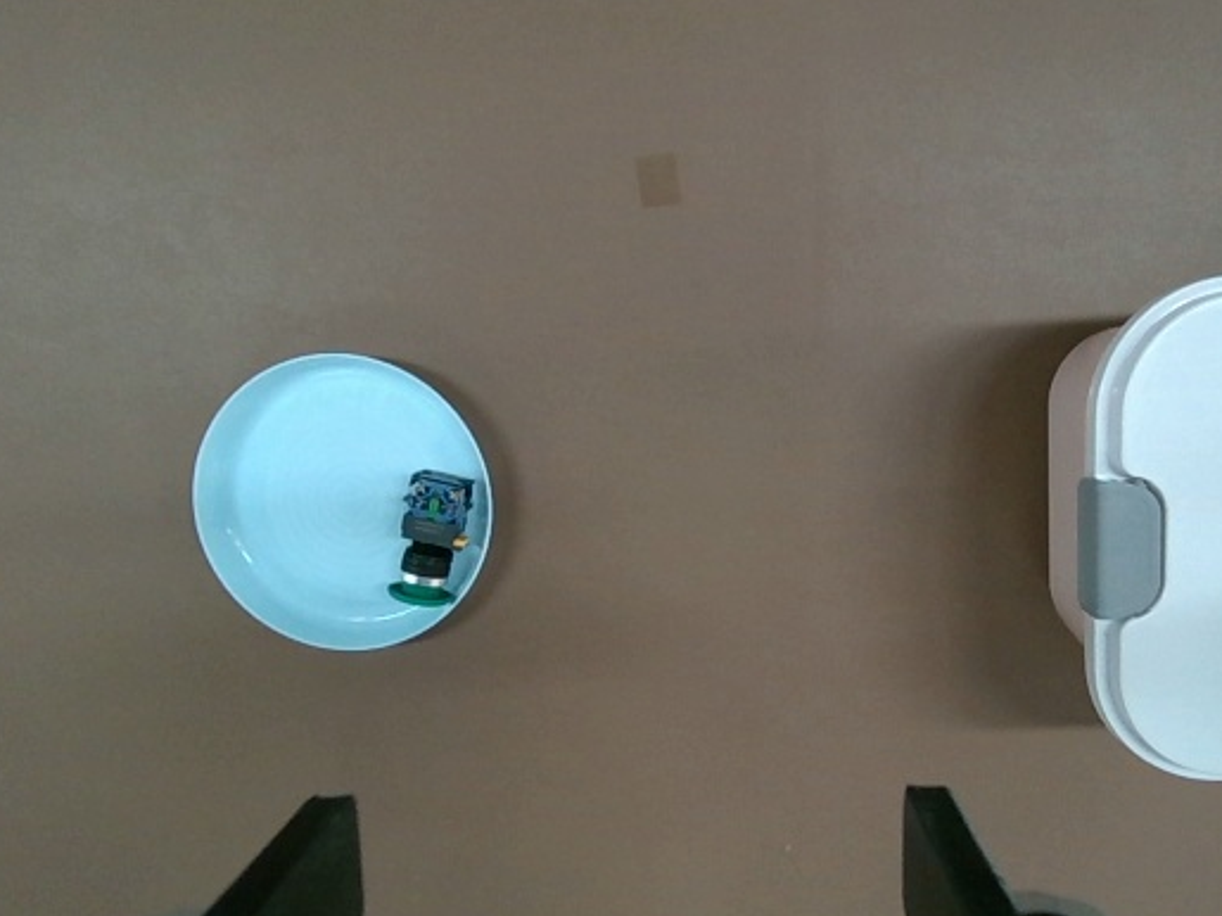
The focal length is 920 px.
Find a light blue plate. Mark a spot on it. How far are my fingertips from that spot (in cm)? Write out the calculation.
Where the fingertips would meet: pixel (637, 806), depth ≈ 16.4 cm
Light blue plate: pixel (312, 454), depth ≈ 57.5 cm
Forward = object depth - fingertip depth = 57.5 - 16.4 = 41.1 cm
Right of the fingertips ≈ -23.0 cm
Down from the fingertips ≈ -6.5 cm
Distance = √(forward² + right² + down²) = √(41.1² + (-23.0)² + (-6.5)²) = 47.5 cm
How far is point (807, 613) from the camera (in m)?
0.583
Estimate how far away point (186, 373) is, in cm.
57.2
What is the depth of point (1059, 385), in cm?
51.4
